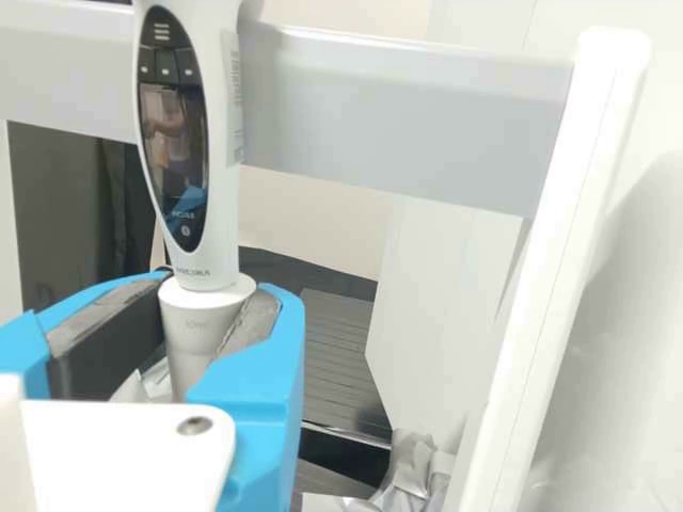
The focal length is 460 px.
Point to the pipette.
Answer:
(224,128)

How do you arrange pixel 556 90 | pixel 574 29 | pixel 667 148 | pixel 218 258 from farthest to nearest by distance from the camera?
pixel 574 29
pixel 667 148
pixel 556 90
pixel 218 258

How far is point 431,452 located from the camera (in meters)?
0.326

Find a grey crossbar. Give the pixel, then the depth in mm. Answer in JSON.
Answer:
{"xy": [406, 116], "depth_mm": 161}

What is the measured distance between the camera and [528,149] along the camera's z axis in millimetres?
155

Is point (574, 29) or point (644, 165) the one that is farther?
point (574, 29)

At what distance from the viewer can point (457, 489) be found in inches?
7.62

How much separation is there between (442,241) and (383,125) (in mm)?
193

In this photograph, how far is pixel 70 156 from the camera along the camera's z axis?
101.8cm

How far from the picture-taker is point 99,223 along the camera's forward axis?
113.3 cm

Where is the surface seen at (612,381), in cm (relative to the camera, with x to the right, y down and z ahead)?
(11.3, 5.4, 20.0)

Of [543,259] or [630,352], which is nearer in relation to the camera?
[543,259]

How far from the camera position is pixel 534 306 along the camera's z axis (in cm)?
16.0

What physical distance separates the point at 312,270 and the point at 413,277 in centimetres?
73.2

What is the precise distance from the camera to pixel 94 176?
3.557 feet

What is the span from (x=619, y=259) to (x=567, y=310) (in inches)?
2.29

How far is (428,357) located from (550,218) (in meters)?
0.226

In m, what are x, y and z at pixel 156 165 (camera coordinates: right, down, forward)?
(-0.046, -0.022, 0.114)

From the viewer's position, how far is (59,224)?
40.88 inches
